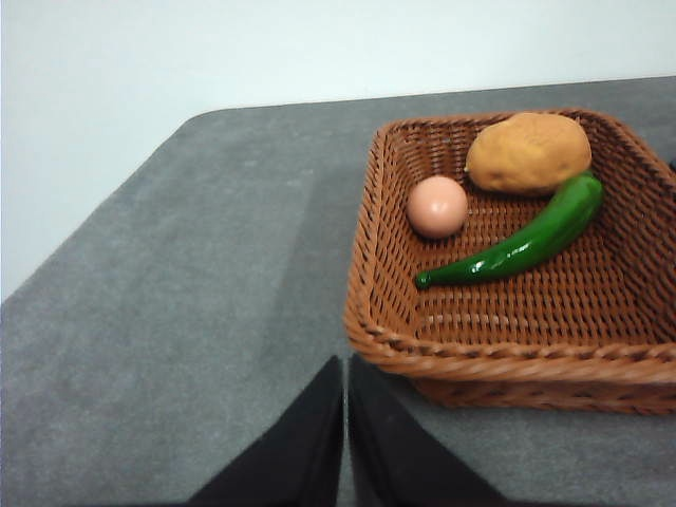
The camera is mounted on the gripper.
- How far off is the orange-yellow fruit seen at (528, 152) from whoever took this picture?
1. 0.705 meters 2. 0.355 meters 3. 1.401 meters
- 2. 0.355 meters
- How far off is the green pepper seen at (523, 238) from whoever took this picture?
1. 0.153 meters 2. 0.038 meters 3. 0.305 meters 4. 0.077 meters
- 3. 0.305 meters
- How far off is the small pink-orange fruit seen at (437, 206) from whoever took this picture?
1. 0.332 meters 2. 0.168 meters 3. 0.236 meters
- 1. 0.332 meters
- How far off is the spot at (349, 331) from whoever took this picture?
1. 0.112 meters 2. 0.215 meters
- 2. 0.215 meters
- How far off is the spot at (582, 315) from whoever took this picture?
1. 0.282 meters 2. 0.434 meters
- 1. 0.282 meters
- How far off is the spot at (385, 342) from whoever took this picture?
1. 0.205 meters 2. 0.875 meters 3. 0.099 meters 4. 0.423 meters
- 1. 0.205 meters
